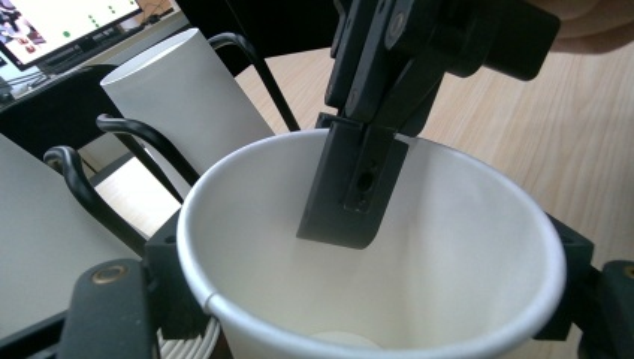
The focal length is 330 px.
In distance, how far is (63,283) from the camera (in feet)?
0.41

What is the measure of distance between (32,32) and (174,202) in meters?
1.62

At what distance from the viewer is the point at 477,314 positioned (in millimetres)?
75

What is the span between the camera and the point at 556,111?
0.755ft

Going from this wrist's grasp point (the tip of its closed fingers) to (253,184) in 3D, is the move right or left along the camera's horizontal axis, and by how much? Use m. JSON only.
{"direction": "left", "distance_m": 0.026}

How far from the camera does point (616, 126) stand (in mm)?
202

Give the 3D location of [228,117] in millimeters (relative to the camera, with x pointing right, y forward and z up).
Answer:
(-45, 164, 32)

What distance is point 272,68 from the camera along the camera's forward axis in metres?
0.56

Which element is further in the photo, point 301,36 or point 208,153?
point 301,36

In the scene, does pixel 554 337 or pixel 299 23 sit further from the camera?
pixel 299 23

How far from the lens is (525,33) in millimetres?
83

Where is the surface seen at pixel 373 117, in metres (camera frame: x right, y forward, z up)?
(0.015, 0.085, 0.016)

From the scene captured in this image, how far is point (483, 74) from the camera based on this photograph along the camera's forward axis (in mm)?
301

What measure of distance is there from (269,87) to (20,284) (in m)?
0.14

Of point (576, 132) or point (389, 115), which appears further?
point (576, 132)

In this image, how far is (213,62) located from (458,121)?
7.75 inches

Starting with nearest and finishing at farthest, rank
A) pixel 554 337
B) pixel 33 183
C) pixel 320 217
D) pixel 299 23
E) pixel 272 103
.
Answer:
1. pixel 554 337
2. pixel 320 217
3. pixel 33 183
4. pixel 272 103
5. pixel 299 23

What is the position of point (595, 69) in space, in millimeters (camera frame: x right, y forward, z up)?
(214, 247, 85)

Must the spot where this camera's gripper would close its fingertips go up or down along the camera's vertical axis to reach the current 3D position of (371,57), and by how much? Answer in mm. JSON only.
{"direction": "up", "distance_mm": 37}

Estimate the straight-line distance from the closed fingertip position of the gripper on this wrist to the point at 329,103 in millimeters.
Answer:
39

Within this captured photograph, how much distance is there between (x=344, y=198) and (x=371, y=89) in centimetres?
3.3

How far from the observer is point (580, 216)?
16.8 centimetres

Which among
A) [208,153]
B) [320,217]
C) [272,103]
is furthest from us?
[272,103]

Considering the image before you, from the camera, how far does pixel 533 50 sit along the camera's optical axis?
0.08 metres

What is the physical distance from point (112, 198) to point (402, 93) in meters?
0.44

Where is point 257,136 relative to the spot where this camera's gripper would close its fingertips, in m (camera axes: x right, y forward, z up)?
(-0.042, 0.066, 0.031)

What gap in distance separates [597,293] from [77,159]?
17.0 centimetres
